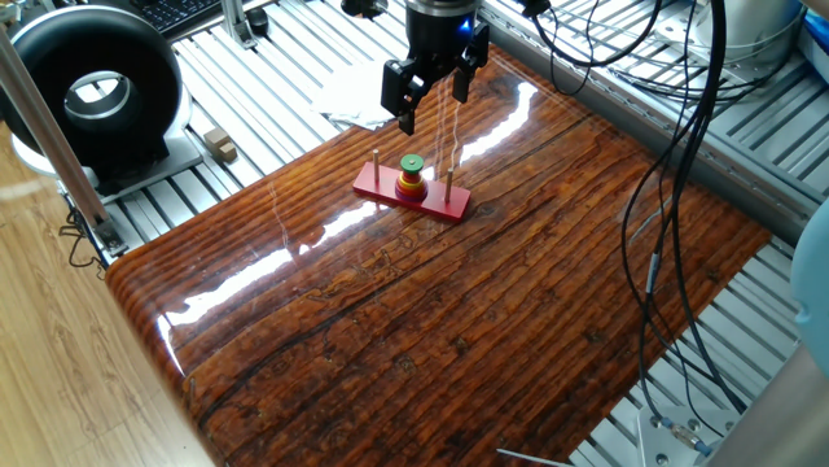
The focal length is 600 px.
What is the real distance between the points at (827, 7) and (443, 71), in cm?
39.7
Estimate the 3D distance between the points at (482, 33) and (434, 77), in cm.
8.0
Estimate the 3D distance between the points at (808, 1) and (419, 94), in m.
0.389
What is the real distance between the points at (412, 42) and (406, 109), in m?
0.077
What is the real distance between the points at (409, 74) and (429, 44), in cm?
6.4
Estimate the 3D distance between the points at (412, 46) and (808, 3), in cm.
37.2
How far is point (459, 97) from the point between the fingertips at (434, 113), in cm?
4.2
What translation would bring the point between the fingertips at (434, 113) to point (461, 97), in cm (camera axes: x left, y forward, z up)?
-3.5, 1.2, 2.2
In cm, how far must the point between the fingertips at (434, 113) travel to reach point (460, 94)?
4.3
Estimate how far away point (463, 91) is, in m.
0.747
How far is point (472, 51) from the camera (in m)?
0.731
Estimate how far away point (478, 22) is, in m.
0.690
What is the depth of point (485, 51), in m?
0.713
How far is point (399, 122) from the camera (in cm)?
71.2
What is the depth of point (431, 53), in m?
0.651
